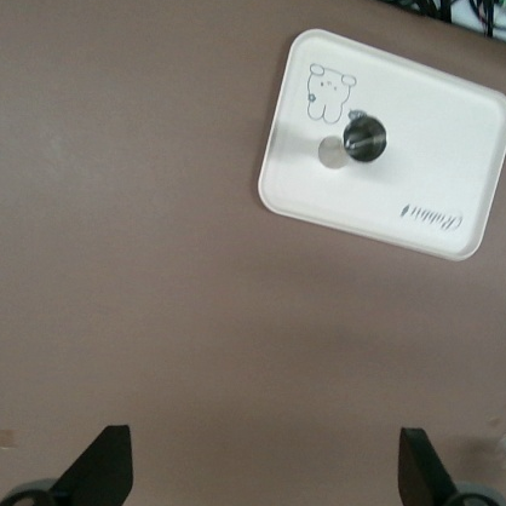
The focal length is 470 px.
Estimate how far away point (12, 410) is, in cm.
55.0
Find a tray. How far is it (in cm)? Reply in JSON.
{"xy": [436, 166], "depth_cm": 60.8}
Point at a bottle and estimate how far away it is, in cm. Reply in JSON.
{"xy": [363, 137], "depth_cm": 46.7}
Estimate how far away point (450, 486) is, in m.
0.116
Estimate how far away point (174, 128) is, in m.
0.541
